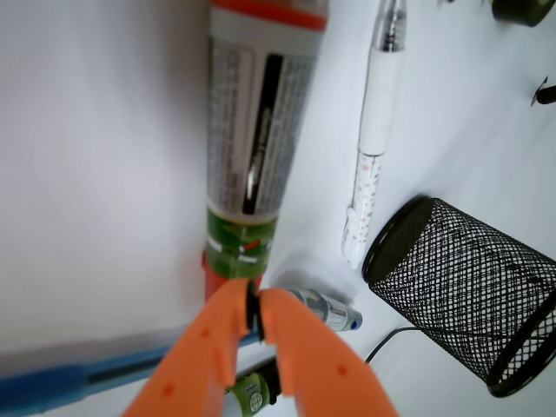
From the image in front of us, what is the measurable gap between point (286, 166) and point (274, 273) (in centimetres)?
7.4

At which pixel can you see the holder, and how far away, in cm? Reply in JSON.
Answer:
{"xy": [460, 287], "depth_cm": 18.4}

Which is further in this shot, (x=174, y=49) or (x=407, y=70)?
(x=407, y=70)

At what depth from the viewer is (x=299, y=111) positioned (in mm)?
61

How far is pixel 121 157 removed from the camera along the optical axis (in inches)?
2.48

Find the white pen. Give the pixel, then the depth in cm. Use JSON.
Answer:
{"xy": [374, 130], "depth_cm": 11.1}

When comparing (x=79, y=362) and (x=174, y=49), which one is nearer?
(x=174, y=49)

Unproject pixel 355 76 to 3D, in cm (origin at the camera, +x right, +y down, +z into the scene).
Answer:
(2.3, -4.6, 9.9)

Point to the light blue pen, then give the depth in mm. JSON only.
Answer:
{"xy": [69, 378], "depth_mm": 79}

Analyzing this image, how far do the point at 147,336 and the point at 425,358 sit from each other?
2.616 ft

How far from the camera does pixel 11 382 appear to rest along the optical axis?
70 mm

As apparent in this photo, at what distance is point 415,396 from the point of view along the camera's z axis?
795 mm

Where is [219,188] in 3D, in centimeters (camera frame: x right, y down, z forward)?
(-1.6, -0.6, 6.9)

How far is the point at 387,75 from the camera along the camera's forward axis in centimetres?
10.0

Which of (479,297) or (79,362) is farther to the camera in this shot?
(479,297)

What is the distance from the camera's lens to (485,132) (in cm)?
24.1

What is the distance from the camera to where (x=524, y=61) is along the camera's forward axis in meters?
0.214

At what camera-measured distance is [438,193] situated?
241 millimetres

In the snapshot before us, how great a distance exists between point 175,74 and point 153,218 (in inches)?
1.38

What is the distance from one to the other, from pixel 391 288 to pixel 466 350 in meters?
0.054
